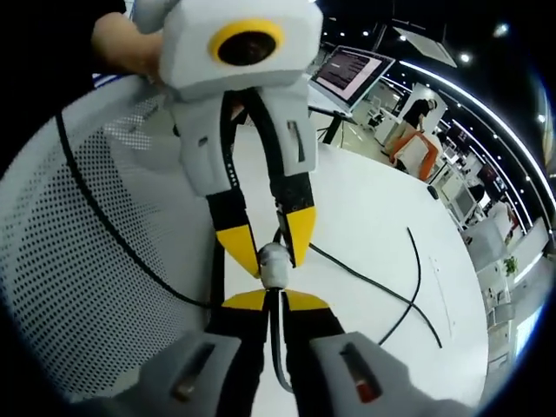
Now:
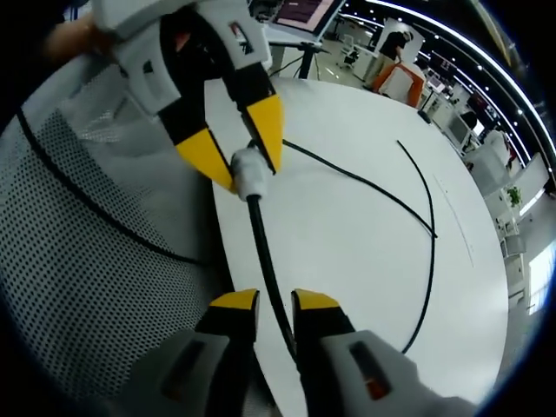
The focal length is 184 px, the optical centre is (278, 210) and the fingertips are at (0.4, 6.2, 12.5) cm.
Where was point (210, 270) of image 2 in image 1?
[207, 312]
